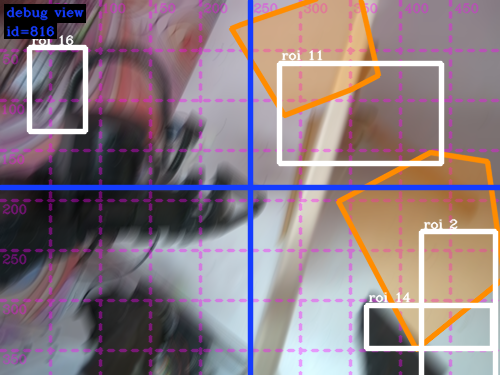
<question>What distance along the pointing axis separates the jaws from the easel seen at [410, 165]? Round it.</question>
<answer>about 17 cm</answer>
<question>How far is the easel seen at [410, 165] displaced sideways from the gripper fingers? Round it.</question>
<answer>14 cm right</answer>
